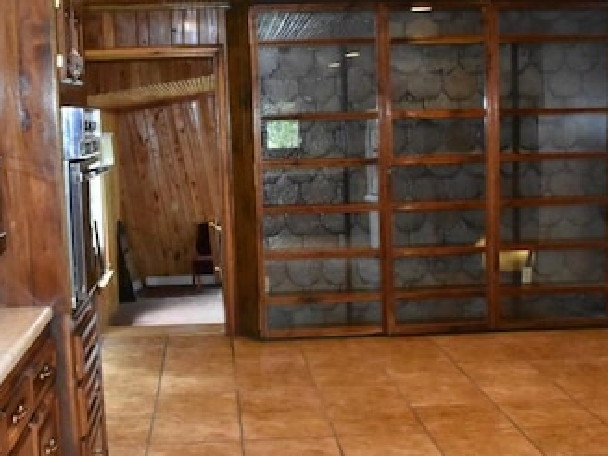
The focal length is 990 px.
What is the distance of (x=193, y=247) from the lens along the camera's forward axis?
1165cm

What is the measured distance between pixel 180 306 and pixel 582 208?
437 cm

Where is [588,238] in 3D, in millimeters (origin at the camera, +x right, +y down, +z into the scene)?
(1945, 76, 7042)

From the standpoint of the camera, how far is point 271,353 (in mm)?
6406

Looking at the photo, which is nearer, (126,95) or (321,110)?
(321,110)

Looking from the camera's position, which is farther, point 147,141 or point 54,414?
point 147,141

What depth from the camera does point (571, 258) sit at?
7.04m

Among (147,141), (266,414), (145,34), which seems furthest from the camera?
(147,141)

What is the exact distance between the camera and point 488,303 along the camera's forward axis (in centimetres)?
692

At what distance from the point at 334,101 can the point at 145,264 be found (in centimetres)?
568

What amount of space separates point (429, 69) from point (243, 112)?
126cm

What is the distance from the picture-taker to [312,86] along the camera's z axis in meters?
6.62

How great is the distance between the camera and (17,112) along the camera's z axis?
336 centimetres

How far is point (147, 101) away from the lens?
31.0 ft

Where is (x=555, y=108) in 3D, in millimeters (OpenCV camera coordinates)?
(1680, -801, 6915)

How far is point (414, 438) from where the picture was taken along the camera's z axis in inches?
186

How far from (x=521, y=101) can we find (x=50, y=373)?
4489mm

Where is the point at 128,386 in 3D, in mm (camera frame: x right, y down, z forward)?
(-1023, 927, 5664)

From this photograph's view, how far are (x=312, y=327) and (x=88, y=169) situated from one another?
3.26m

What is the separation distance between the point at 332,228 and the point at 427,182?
0.71 m

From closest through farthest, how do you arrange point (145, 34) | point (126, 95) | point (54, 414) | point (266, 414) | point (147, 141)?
point (54, 414)
point (266, 414)
point (145, 34)
point (126, 95)
point (147, 141)

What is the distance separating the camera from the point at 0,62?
3337mm

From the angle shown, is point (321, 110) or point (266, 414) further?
point (321, 110)
